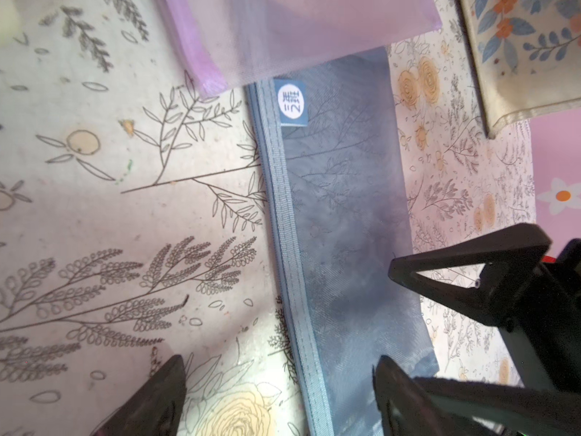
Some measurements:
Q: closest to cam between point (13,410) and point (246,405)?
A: point (13,410)
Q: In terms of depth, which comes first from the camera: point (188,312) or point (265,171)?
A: point (188,312)
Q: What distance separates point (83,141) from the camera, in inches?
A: 3.2
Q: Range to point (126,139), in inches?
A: 3.5
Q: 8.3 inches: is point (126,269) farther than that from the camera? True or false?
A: False.
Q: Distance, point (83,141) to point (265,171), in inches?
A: 2.8
